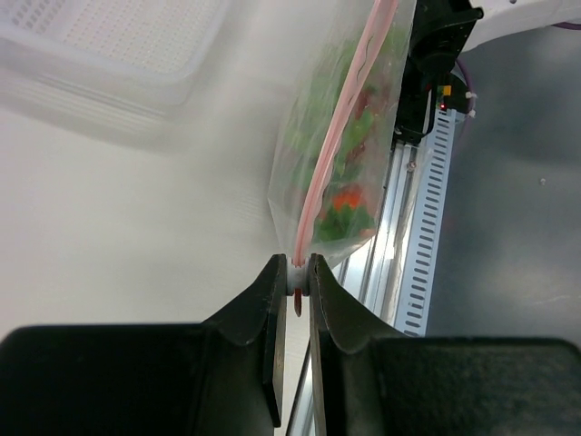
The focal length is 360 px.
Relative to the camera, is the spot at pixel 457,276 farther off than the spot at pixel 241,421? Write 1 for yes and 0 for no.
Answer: 1
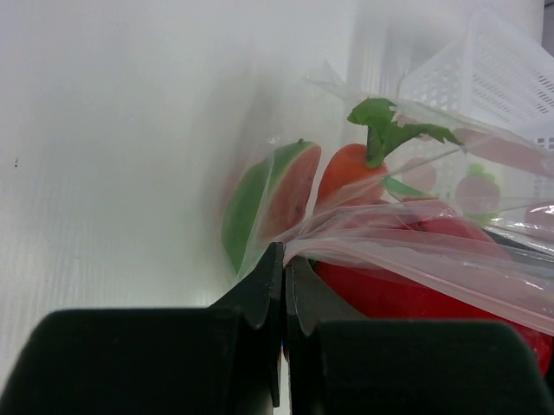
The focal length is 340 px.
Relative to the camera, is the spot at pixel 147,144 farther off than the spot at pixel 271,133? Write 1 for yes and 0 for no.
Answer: 0
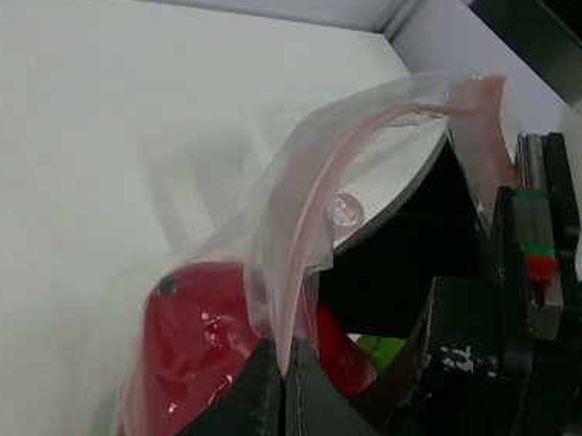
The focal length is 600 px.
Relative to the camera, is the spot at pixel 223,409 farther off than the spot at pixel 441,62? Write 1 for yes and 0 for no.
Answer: 0
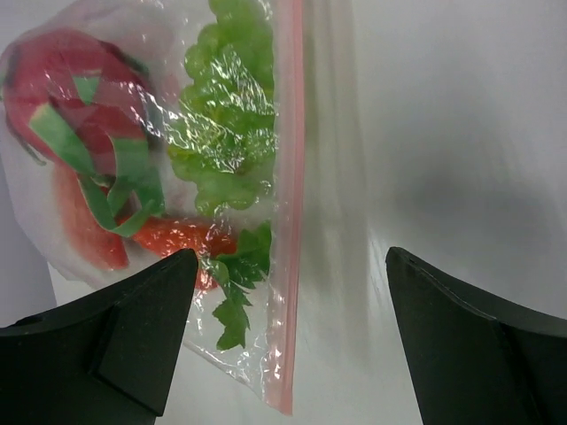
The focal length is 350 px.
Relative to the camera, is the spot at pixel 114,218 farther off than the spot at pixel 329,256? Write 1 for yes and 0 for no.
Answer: 1
